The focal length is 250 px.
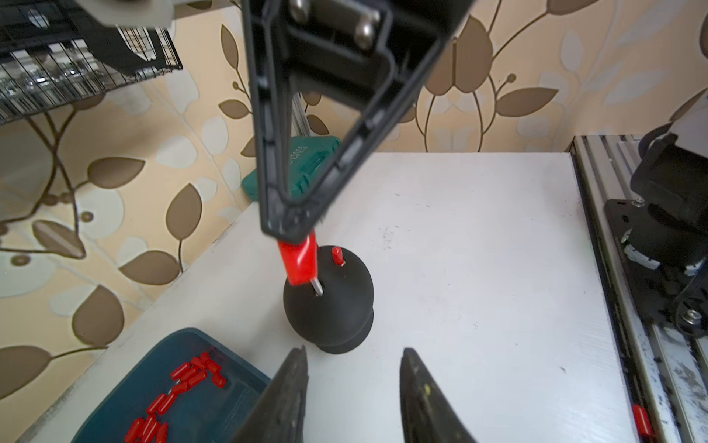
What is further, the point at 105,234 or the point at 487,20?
the point at 487,20

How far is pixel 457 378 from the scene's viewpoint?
0.280 m

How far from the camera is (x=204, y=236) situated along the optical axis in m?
0.585

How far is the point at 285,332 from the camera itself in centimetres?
37.1

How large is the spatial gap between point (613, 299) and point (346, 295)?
1.060ft

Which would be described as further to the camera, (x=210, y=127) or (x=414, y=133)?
(x=414, y=133)

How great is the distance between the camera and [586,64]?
462 mm

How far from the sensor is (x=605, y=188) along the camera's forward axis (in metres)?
0.415

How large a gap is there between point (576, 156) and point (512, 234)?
0.880 feet

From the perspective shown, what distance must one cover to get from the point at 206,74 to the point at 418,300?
0.629m

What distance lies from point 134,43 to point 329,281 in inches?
15.02

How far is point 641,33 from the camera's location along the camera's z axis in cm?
41.3

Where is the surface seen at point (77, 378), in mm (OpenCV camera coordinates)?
(-468, 249, 416)

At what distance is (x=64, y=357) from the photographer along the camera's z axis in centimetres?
40.4

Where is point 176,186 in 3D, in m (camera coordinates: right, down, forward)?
(-0.377, -0.068, 0.525)

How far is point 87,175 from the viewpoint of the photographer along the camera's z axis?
405mm

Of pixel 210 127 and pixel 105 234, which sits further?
pixel 210 127

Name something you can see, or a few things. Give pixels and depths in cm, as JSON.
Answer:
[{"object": "red sleeve", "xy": [336, 255], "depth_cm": 28.2}]
